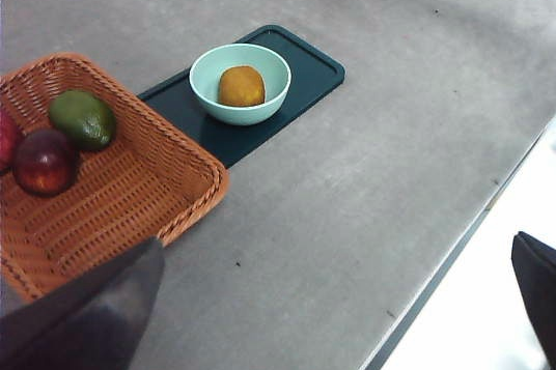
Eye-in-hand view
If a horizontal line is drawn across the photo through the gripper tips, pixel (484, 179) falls above it.
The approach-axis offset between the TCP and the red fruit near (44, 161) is 316 mm.
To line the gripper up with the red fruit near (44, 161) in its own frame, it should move 288 mm left and 114 mm down.
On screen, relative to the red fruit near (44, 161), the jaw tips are lower.
